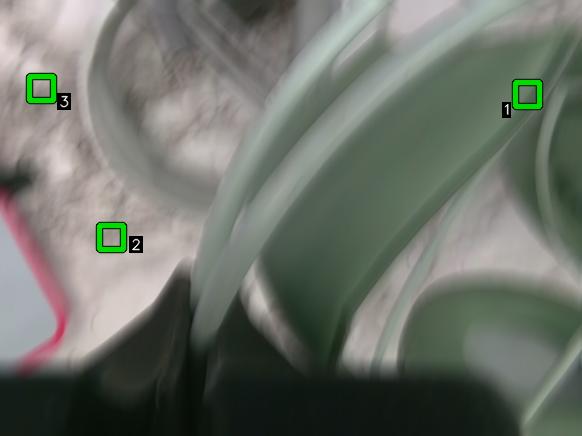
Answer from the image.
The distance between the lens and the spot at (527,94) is 4.0 inches.
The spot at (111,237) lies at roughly 14.3 inches from the camera.
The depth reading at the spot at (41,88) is 13.8 inches.
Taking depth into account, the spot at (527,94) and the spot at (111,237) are 12.5 inches apart.
